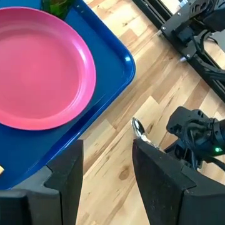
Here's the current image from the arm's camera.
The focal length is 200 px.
Question: How far ahead of the fingertips, along the gripper's axis, is the tray at column 109, row 74?
a: 85.0 centimetres
b: 39.4 centimetres
Answer: b: 39.4 centimetres

